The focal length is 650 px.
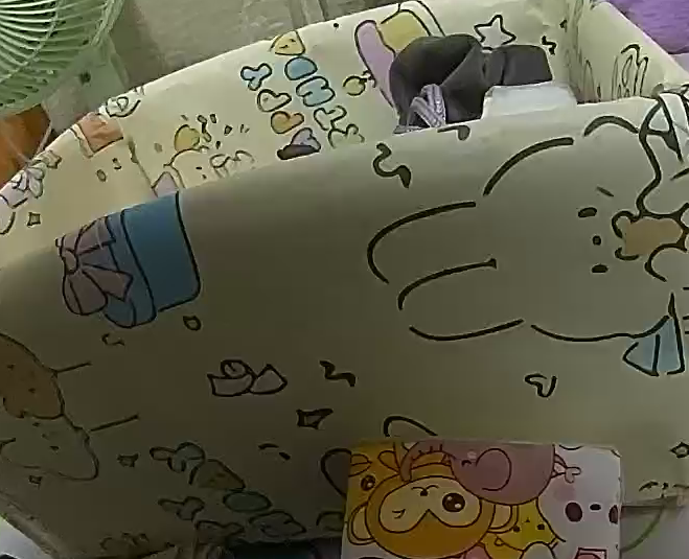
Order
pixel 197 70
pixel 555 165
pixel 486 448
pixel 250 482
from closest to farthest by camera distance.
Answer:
pixel 555 165, pixel 486 448, pixel 250 482, pixel 197 70

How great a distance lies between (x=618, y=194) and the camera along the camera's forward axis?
0.09m

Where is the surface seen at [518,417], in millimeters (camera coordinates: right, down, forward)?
(33, 26, 116)

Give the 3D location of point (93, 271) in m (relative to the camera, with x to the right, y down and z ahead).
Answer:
(-0.043, -0.004, 0.107)

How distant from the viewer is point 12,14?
1.251 feet

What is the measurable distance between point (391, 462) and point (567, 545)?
0.04 m

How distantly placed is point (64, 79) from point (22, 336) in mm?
396

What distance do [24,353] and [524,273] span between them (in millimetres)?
95

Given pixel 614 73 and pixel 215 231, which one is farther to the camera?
pixel 614 73

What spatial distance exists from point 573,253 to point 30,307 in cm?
9.4

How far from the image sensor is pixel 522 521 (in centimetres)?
9.8

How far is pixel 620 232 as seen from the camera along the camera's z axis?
0.09 metres

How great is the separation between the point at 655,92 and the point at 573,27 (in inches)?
4.72

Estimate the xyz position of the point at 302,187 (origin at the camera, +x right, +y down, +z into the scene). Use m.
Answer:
(-0.006, -0.014, 0.095)

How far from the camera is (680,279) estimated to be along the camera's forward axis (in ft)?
0.31

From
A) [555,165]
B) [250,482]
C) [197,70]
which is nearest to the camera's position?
[555,165]

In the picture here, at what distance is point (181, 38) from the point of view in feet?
1.99

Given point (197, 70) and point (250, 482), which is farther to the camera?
point (197, 70)

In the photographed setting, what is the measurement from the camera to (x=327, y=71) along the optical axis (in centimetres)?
23.0

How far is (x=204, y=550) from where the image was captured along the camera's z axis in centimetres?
15.2

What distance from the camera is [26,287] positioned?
109mm

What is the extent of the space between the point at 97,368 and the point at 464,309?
70 millimetres

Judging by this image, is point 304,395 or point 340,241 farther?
point 304,395
